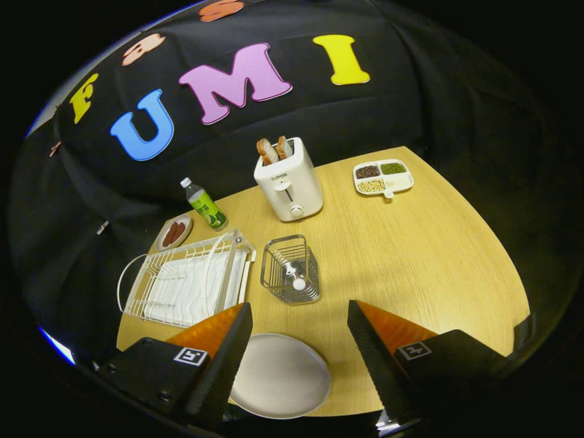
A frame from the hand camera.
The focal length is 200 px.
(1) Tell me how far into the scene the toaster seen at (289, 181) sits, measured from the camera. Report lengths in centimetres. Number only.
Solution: 40.7
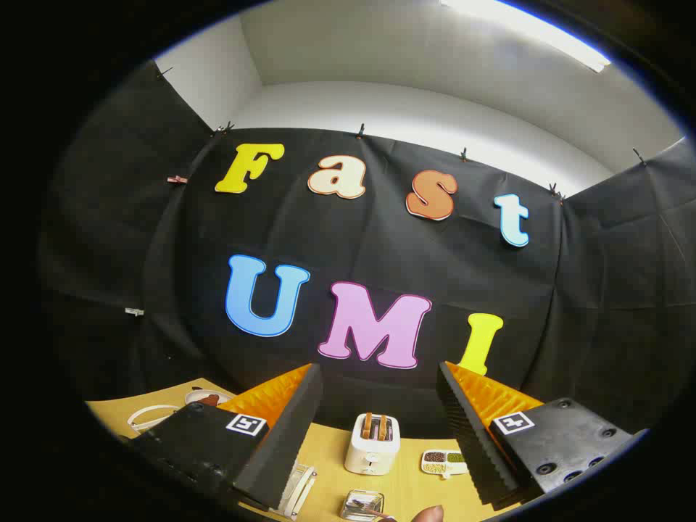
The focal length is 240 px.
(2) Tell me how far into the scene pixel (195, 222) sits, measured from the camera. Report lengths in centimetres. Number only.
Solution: 91.5
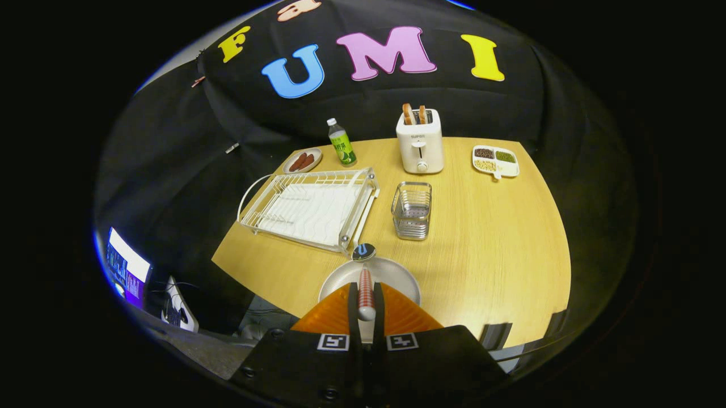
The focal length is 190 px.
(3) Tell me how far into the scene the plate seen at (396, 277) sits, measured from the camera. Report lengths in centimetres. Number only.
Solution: 32.0
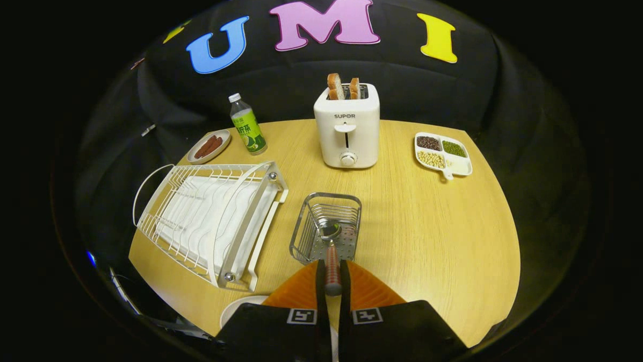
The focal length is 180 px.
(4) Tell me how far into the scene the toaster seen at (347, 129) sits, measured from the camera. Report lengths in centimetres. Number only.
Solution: 28.2
